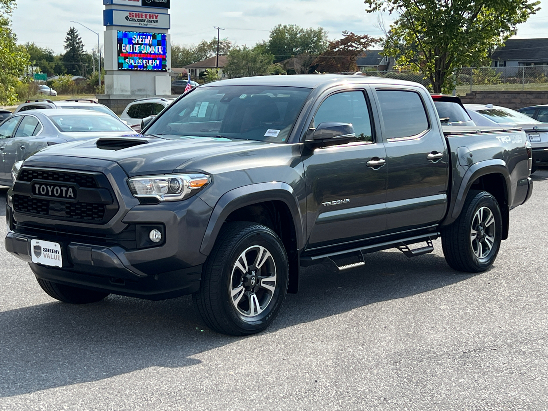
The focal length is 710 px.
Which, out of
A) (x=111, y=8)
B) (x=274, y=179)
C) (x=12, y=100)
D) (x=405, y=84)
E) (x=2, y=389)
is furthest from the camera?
(x=111, y=8)

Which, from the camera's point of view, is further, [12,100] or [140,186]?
[12,100]

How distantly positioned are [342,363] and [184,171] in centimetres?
166

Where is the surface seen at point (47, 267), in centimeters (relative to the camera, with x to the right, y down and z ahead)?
(-163, 45, 511)

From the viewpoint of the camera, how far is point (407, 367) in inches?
182

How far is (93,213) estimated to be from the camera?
485 centimetres

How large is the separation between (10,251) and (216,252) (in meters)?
1.64

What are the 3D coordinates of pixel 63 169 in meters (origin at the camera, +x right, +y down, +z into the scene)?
(-1.48, -0.25, 5.01)

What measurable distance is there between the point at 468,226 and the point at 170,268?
365 centimetres

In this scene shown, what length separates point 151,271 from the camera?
476cm

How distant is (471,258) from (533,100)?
23.4 metres

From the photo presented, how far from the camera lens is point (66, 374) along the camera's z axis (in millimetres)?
4405

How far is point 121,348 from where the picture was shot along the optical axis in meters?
4.94

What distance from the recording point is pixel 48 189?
16.7ft

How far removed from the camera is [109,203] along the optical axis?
4755 mm

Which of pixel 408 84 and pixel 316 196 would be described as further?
pixel 408 84

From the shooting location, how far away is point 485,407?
4027 mm

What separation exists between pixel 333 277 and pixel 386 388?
9.98 ft

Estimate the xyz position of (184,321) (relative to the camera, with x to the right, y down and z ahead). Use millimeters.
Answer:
(-708, 913, 5599)

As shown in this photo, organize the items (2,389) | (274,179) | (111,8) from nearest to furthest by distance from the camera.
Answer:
(2,389) → (274,179) → (111,8)

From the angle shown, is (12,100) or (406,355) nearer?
(406,355)

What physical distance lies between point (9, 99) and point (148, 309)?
27970 mm

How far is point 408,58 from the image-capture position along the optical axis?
85.1 ft
